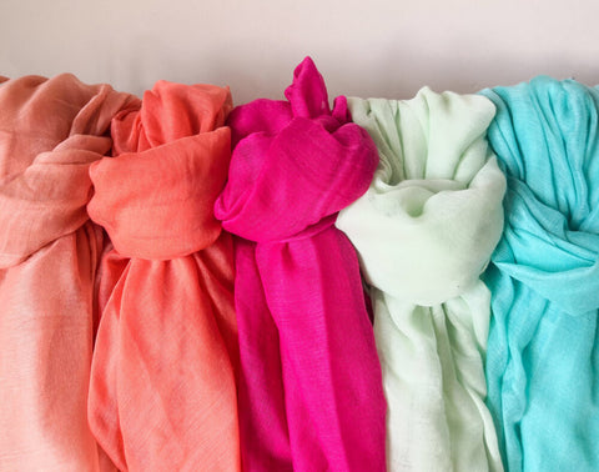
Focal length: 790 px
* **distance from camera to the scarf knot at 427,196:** 24.7 in.
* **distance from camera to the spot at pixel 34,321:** 24.1 in.
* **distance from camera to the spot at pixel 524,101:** 26.1 in.
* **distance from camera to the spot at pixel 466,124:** 25.3 in.
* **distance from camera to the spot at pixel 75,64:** 32.4 in.
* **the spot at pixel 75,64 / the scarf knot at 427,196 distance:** 16.3 in.
